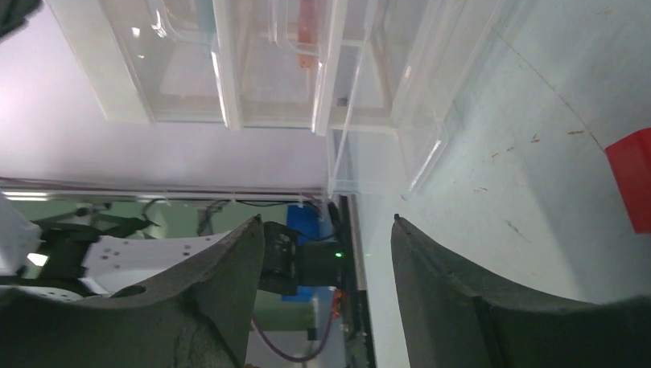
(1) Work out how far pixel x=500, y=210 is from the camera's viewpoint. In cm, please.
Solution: Looks like 15.5 centimeters.
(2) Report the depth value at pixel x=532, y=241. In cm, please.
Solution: Roughly 13.4 centimeters.
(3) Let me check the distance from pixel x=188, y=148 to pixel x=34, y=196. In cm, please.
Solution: Just about 39.9 centimeters.
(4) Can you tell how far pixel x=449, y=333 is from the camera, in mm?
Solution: I'd estimate 78 millimeters.
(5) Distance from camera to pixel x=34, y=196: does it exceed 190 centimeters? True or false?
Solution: False
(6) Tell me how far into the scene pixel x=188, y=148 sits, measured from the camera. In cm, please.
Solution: 73.3 centimeters.
